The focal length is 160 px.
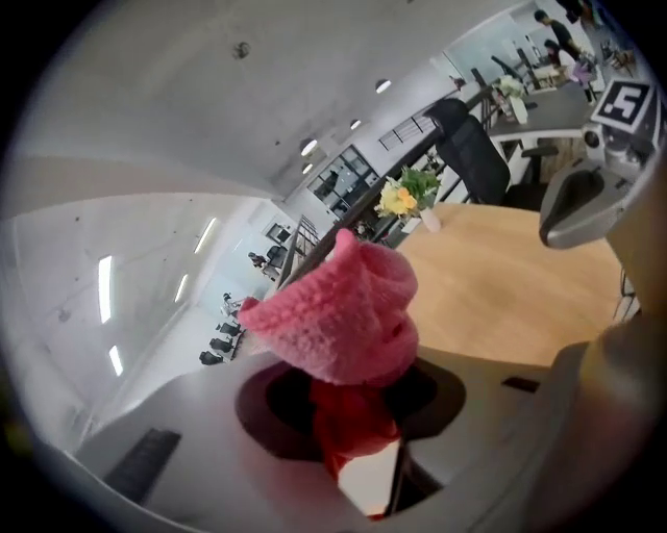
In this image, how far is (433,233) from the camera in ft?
2.116

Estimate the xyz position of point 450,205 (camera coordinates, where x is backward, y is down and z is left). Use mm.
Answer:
(-664, -275, -505)

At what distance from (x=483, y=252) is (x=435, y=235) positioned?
0.773 feet

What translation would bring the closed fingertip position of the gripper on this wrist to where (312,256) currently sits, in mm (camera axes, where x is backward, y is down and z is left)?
(-738, -82, 198)

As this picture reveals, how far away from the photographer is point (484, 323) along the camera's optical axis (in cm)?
30.9

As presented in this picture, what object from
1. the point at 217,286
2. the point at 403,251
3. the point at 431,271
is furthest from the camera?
the point at 217,286

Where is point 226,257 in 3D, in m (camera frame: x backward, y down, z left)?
(-4.285, -0.131, 3.813)

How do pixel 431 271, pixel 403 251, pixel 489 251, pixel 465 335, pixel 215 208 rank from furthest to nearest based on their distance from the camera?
pixel 215 208 → pixel 403 251 → pixel 431 271 → pixel 489 251 → pixel 465 335

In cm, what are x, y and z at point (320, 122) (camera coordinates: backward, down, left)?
(-419.5, -466.6, 88.5)

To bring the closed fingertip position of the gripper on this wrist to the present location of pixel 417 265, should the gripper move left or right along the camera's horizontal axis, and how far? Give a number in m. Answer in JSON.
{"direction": "right", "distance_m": 0.276}

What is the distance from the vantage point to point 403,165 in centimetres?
80.2

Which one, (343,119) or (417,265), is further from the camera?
(343,119)

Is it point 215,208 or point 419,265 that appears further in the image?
point 215,208

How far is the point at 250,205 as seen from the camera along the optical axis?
164.17 inches

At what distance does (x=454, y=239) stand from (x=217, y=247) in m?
5.757

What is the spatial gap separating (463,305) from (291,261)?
1414mm

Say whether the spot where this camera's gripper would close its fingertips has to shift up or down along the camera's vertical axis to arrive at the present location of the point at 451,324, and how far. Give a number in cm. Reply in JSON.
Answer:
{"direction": "down", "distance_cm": 12.2}

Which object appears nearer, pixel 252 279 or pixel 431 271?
pixel 431 271

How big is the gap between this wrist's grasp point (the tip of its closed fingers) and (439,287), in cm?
47.4

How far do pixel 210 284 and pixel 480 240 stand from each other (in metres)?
6.463

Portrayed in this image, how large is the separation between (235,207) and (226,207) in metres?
0.262

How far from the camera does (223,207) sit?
3876mm

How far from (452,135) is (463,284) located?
2.473 ft

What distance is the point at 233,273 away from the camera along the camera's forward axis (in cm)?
447.1

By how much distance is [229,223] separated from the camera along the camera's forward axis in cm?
408.9

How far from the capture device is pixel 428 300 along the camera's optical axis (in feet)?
1.566

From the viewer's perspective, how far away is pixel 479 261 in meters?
0.412
